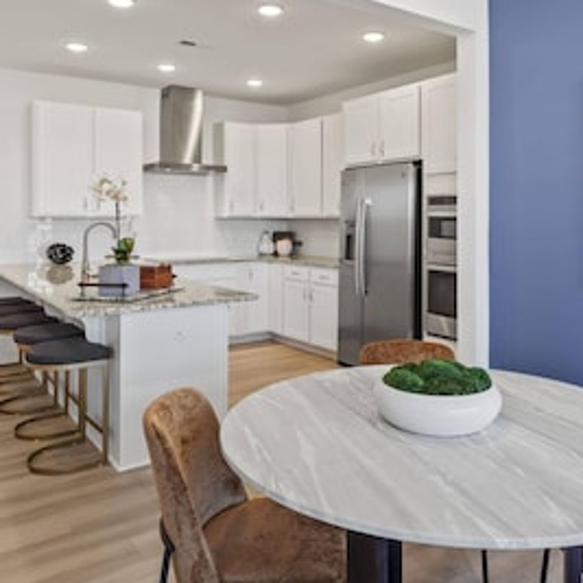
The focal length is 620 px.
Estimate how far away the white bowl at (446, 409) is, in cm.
148.6
